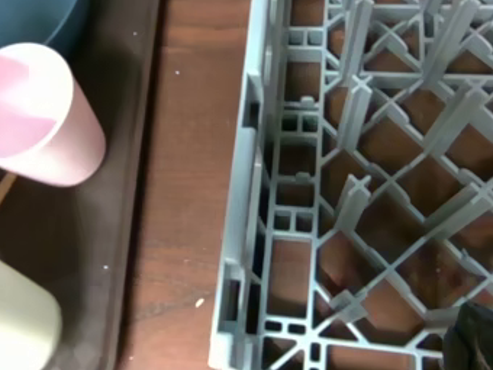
### Imagine wiping the image blank with a sideways stroke beginning at the right border. Does the pale whitish cup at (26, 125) vanish ahead of the centre point?
A) yes B) no
B

### To place a caption next to the pale whitish cup inside the gap between the pale whitish cup and the gripper, should it sit to the left or right of the pale whitish cup?
A) right B) left
A

